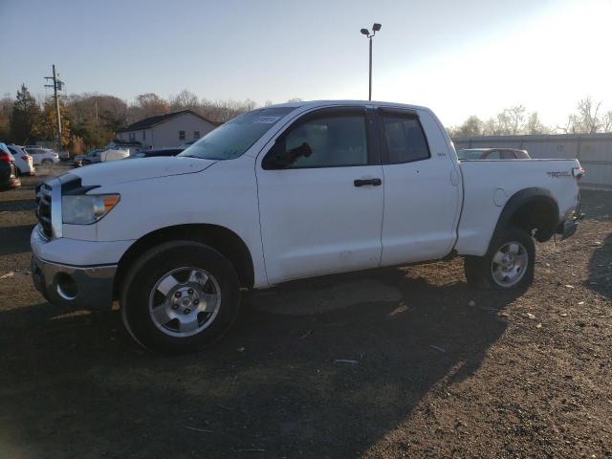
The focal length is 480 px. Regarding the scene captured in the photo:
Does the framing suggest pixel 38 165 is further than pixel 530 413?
Yes

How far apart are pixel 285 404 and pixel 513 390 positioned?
1.57 meters

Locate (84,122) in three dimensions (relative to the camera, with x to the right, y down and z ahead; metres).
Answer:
(-34.90, -16.81, 76.00)

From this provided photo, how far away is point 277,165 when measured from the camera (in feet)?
13.1

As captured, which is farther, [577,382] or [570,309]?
[570,309]

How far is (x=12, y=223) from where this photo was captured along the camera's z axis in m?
10.5

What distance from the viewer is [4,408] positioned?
297cm

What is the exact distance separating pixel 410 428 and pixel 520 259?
3458 mm

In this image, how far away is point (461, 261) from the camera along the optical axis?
7.09 metres

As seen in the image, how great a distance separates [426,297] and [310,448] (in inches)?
119

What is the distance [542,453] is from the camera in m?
2.62

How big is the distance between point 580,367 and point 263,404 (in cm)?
245

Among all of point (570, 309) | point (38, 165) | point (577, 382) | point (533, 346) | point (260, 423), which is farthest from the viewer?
point (38, 165)

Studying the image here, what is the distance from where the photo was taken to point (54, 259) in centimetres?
351

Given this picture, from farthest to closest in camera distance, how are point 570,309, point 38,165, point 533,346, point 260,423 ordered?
point 38,165, point 570,309, point 533,346, point 260,423

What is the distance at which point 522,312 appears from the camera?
490 centimetres

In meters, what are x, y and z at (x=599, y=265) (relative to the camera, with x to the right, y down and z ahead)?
(4.19, 0.51, 6.89)

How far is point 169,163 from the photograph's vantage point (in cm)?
380

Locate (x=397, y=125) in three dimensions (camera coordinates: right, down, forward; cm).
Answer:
(91, -103, 479)

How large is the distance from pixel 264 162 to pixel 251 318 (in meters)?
1.59

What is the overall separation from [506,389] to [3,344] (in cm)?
390

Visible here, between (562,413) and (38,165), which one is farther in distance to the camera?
(38,165)

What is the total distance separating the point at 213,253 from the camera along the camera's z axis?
3744 millimetres
